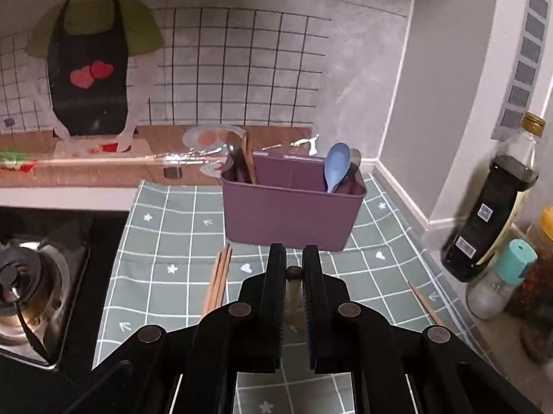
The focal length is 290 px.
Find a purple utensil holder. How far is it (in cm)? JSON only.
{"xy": [291, 211], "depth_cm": 37.8}
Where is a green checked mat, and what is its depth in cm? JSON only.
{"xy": [168, 235], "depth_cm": 40.2}
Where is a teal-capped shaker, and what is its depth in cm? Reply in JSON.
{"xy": [504, 277], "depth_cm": 28.5}
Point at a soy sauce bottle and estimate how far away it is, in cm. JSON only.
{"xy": [495, 202], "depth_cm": 31.8}
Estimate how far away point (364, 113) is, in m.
0.518
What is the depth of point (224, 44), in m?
0.406
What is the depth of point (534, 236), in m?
0.301
